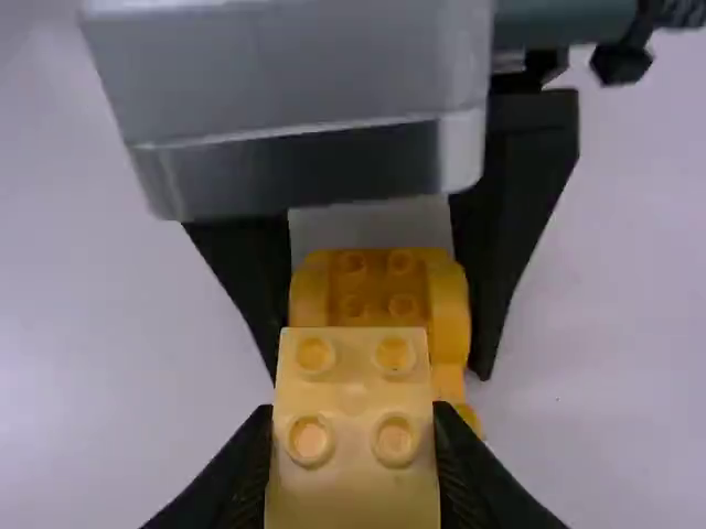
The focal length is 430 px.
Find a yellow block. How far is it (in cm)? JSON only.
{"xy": [354, 462], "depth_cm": 8.1}
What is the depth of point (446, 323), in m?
0.125
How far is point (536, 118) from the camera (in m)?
0.099
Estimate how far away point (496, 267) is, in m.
0.119
